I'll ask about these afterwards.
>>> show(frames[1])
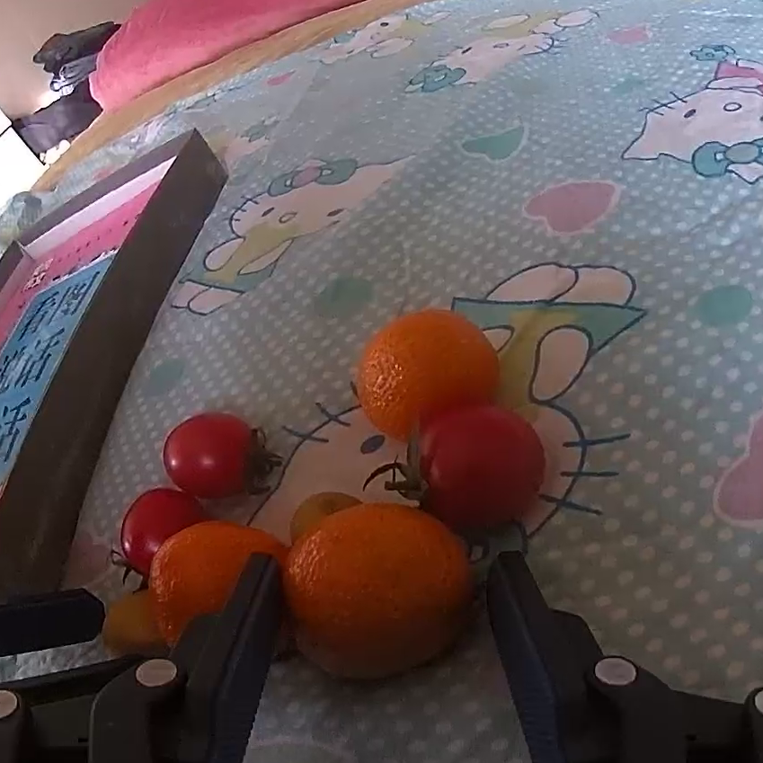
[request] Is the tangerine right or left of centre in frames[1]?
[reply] left
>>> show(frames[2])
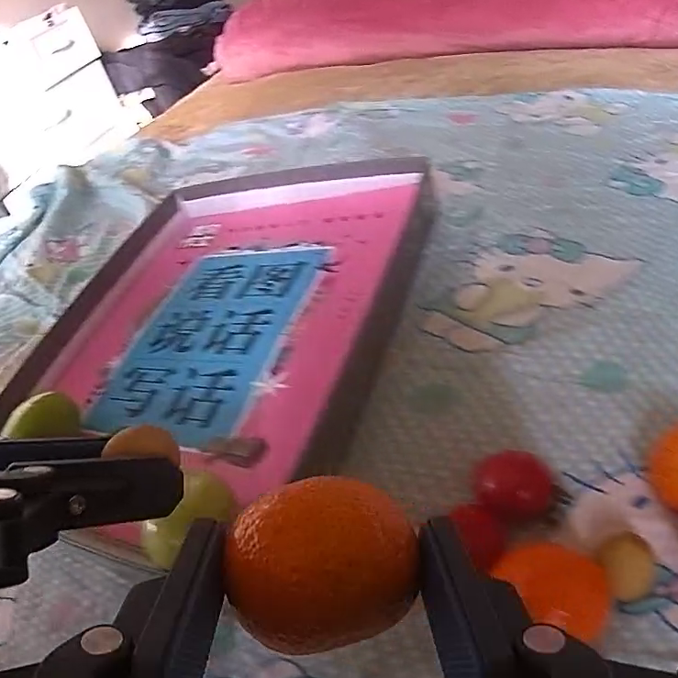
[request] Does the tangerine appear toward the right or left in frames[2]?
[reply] right
